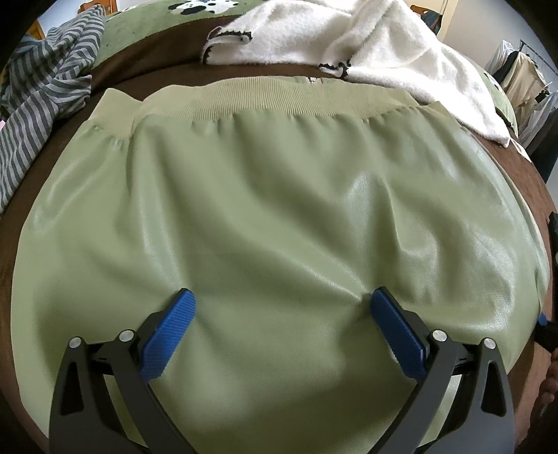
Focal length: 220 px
Operator: camera distance: the spot at (265, 217) less than the brown bedcover at (157, 66)?
Robot: yes
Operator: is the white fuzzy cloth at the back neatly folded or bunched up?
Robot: It's loosely bunched up.
Operator: Estimate the extra distance from the camera to point (325, 66) compared with point (268, 349). Give it in inches.
Robot: 6.2 in more distance.
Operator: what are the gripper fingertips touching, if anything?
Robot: light green fabric
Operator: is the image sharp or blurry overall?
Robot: mostly sharp, well lit
